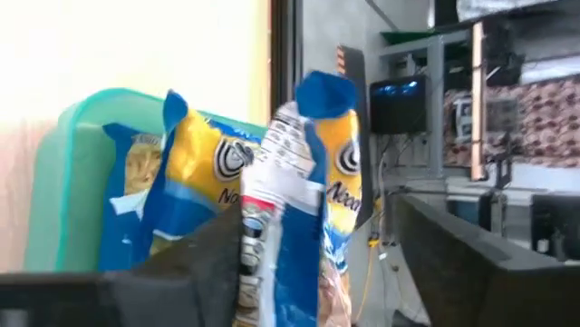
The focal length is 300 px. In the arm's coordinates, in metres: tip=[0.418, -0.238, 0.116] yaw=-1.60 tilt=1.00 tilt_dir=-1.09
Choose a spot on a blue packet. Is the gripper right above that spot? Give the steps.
Blue packet: at (304, 155)
Going straight down, the gripper lands at: (318, 213)
Error right in the image ~ -0.014 m
Error up in the image ~ 0.021 m
Image right, in the arm's axes = (cos(yaw), sin(yaw)) = (cos(-1.60), sin(-1.60)) = (-0.029, -1.000)
Image up, in the arm's axes = (-sin(yaw), cos(yaw)) = (1.000, -0.029)
Move = error right * image right + error up * image up = -0.014 * (-0.029, -1.000) + 0.021 * (1.000, -0.029) = (0.021, 0.013) m
Target = tip + move = (0.418, -0.238) + (0.021, 0.013) = (0.439, -0.225) m
Distance to move = sqrt(0.021**2 + 0.013**2) = 0.025 m
Lined up (within 0.02 m)? 0.025 >= 0.02, so no
